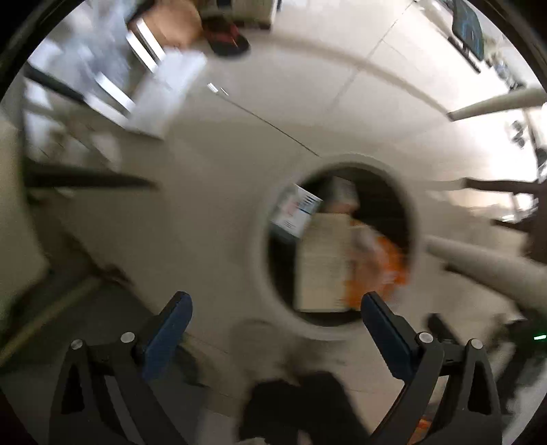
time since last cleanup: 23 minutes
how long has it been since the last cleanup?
23 minutes
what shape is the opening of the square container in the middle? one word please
round
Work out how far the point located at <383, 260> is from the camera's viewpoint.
around 0.281 m
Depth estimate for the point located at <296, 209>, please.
around 0.279 m
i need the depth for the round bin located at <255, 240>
around 0.259 m
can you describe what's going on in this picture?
a gripper with two dark jaws is held above a round, pale container with a few things inside, including something orange and something beige. it sits on a light tiled floor, with blurry clutter and leg-like poles around the edges.
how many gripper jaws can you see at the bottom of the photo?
two jaws
